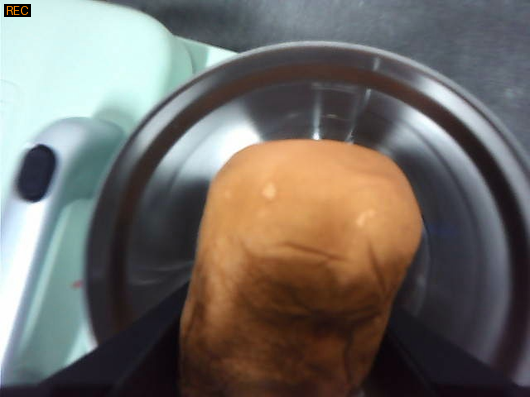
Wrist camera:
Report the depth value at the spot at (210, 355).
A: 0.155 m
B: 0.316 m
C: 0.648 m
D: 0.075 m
D: 0.075 m
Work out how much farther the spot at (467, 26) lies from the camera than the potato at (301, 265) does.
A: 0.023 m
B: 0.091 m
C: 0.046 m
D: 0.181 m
D: 0.181 m
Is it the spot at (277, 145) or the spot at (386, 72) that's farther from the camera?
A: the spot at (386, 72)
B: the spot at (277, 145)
A: the spot at (386, 72)
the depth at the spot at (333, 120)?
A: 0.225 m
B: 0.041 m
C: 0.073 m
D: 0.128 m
D: 0.128 m
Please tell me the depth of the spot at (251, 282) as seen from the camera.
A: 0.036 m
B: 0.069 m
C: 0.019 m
B: 0.069 m
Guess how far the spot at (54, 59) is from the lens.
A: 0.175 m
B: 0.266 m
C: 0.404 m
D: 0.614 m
A: 0.175 m
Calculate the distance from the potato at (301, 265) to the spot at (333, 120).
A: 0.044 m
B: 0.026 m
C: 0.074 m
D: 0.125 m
C: 0.074 m
